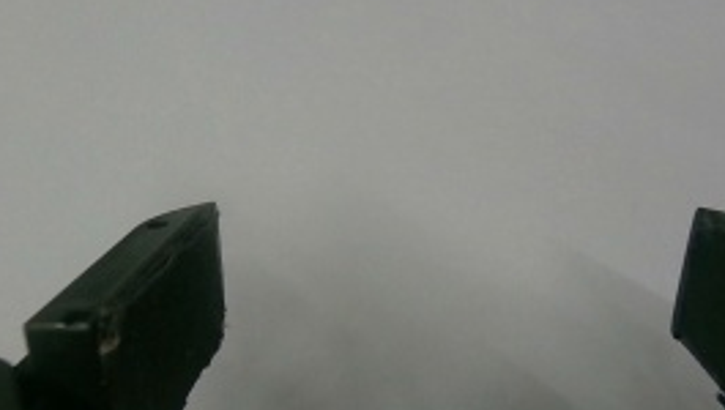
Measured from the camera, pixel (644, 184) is 16 centimetres away.
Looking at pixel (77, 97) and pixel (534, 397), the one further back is pixel (77, 97).
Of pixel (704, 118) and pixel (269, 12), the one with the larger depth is pixel (269, 12).
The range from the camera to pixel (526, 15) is 21 centimetres.
